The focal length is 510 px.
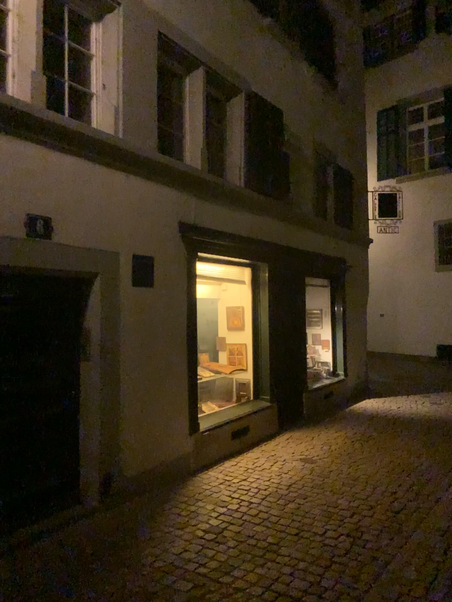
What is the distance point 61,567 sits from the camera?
3.13 metres

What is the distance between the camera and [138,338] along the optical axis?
447cm

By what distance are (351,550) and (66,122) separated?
3.64 metres

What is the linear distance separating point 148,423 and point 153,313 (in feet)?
3.28

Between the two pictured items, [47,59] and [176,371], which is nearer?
[47,59]

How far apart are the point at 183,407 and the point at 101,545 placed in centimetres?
162

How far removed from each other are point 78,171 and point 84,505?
8.51 ft

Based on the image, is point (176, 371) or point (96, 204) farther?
point (176, 371)

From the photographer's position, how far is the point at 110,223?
4.16 meters

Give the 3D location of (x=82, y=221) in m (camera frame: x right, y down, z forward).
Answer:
(-1.10, -0.57, 3.90)

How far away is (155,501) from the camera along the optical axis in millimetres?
4152

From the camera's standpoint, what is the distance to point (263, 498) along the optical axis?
13.9 ft

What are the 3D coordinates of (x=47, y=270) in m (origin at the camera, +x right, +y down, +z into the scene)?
(-1.29, -0.17, 3.67)

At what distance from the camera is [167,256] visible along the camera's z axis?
4789 mm

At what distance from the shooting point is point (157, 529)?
3.67 m

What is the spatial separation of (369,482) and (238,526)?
1.55 meters

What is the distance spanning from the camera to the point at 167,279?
479 cm

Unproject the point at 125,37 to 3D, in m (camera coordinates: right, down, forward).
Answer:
(-0.86, -2.22, 4.36)

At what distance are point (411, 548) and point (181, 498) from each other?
5.93 ft

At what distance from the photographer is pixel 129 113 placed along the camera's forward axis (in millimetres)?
4391
